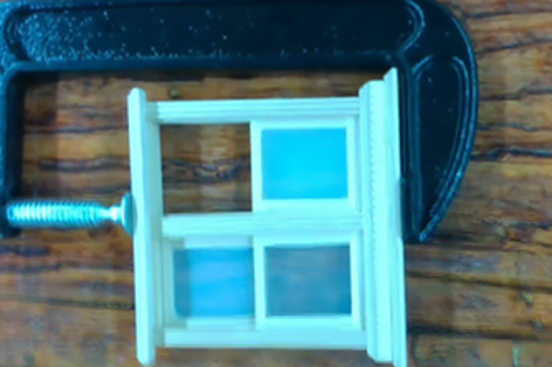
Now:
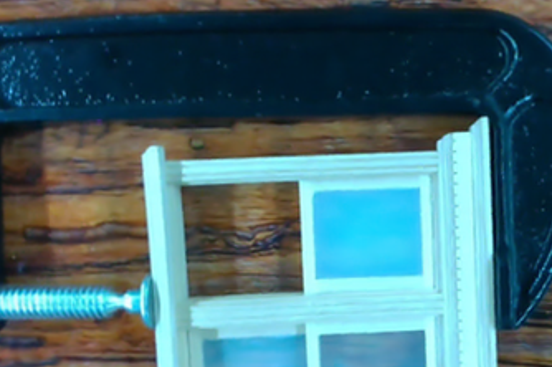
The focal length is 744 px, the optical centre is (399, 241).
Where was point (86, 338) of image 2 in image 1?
[82, 248]
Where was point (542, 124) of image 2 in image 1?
[443, 77]
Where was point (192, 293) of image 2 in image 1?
[166, 211]
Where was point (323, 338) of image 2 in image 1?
[267, 249]
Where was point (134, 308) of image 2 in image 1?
[117, 218]
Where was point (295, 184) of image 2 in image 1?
[247, 124]
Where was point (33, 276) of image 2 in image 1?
[43, 197]
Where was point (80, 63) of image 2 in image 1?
[86, 28]
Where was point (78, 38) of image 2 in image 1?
[86, 10]
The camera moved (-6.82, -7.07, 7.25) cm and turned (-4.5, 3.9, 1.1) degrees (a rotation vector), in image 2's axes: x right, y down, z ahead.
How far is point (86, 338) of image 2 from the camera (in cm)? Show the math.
Same point in image 1: (82, 248)
Lens distortion: small
Corrected for the turn = (82, 248) rotated by (4.5, -3.9, -1.1) degrees = (19, 196)
Parallax in y = 196 - 338 = -142 px
Pixels from centre = 196 - 241 = -45 px
Depth = (focal length * move down - pixels from centre * move ahead) / parallax = (744 * (-7.07) - (-45) * 7.25) / (-142) = (-5260.08 - (-326.25)) / (-142) = -4933.83 / (-142) = 34.7 cm
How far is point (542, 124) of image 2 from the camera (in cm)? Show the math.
Same point in image 1: (443, 77)
Lens distortion: small
Corrected for the turn = (443, 77) rotated by (4.5, -3.9, -1.1) degrees = (389, 14)
Parallax in x = 389 - 542 = -153 px
Pixels from centre = 389 - 399 = -10 px
Depth = (focal length * move right - pixels from centre * move ahead) / parallax = (744 * (-6.82) - (-10) * 7.25) / (-153) = (-5074.08 - (-72.5)) / (-153) = -5001.58 / (-153) = 32.7 cm
